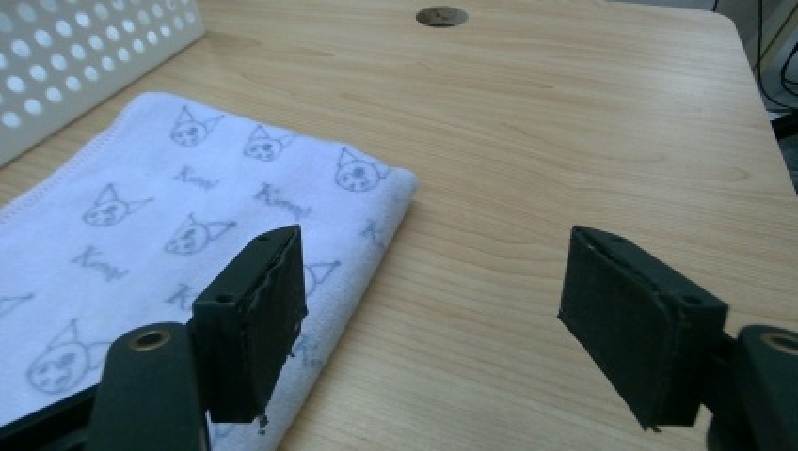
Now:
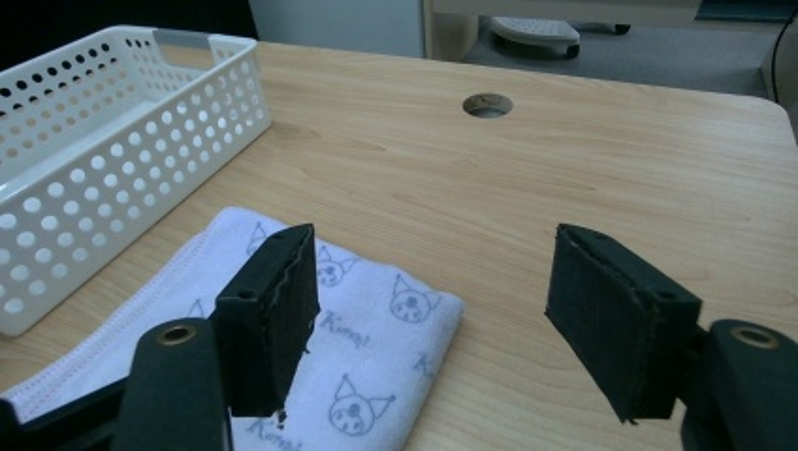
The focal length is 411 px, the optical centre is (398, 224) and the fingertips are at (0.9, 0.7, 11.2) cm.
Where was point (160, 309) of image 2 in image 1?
[63, 193]
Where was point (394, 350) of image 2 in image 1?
[339, 219]
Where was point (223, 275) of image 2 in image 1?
[142, 158]
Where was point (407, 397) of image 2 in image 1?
[354, 263]
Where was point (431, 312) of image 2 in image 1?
[381, 182]
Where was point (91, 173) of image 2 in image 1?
out of view
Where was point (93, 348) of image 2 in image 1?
out of view
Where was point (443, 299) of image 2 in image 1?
[394, 171]
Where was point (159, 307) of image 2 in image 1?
[61, 191]
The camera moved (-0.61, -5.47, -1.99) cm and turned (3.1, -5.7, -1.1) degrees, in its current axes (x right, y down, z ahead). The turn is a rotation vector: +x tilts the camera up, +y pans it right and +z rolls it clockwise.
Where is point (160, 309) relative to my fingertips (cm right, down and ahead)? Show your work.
In image 1: (63, 193)
Lens distortion: small
Without the rotation = (63, 193) rotated by (-3.1, 5.7, 1.1) degrees = (127, 211)
Disparity in y = 211 − 309 = -98 px
Pixels from centre = 211 − 224 = -13 px
Depth = (focal length × move down − pixels from centre × move ahead) / disparity = (411 × (-5.47) − (-13) × (-1.99)) / (-98) = (-2248.17 − 25.87) / (-98) = -2274.04 / (-98) = 23.2 cm
Right of the camera = (x − centre x) × depth / focal length = (160 − 398) × 23.2 / 411 = -13.4 cm
Down from the camera = (y − centre y) × depth / focal length = (309 − 224) × 23.2 / 411 = 4.8 cm
From the fingertips = (right, down, depth) − fingertips = (-13.4, 4.8, 23.2) − (0.9, 0.7, 11.2) = (-14.3, 4.1, 12.0) cm
Would closing now pinch that exact spot? no
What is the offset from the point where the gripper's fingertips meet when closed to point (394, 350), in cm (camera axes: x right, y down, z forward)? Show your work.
In image 1: (339, 219)
Lens distortion: small
Without the rotation = (339, 219) rotated by (-3.1, 5.7, 1.1) degrees = (380, 240)
Disparity in y = 240 − 350 = -110 px
Pixels from centre = 240 − 224 = 16 px
Depth = (focal length × move down − pixels from centre × move ahead) / disparity = (411 × (-5.47) − 16 × (-1.99)) / (-110) = (-2248.17 − (-31.84)) / (-110) = -2216.33 / (-110) = 20.1 cm
Right of the camera = (x − centre x) × depth / focal length = (394 − 398) × 20.1 / 411 = -0.2 cm
Down from the camera = (y − centre y) × depth / focal length = (350 − 224) × 20.1 / 411 = 6.2 cm
From the fingertips = (right, down, depth) − fingertips = (-0.2, 6.2, 20.1) − (0.9, 0.7, 11.2) = (-1.1, 5.5, 8.9) cm
Would closing now pinch that exact spot? no
